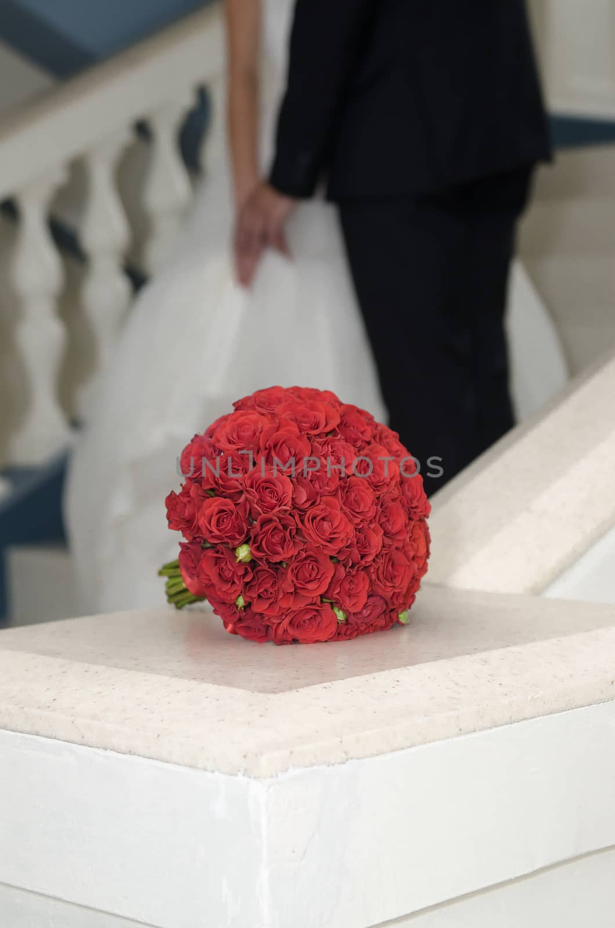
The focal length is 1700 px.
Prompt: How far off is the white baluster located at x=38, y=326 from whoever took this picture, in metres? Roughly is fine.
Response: 3.42 metres.

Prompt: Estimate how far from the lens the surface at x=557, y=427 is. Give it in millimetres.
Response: 2118 millimetres.

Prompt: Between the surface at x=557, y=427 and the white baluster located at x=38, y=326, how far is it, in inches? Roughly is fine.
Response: 62 inches.

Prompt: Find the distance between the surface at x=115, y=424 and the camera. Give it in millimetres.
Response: 2970 millimetres.

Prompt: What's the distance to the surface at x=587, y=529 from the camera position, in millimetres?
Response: 1969 millimetres.

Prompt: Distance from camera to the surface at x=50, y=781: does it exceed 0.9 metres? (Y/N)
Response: Y.

